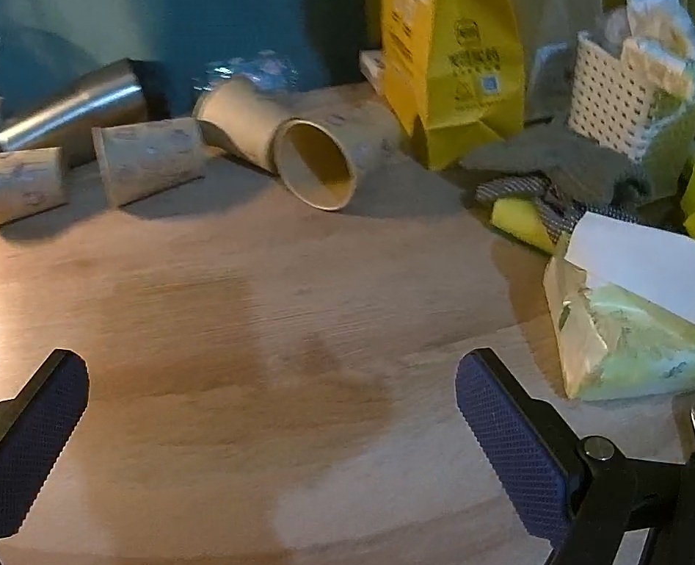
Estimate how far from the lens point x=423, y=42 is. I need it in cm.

29.6 cm

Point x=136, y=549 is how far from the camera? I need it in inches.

6.9 in

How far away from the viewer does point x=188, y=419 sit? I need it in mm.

226 mm

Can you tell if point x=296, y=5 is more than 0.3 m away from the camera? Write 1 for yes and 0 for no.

1

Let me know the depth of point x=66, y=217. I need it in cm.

33.7 cm

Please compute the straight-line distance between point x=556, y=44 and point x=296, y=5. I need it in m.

0.275 m

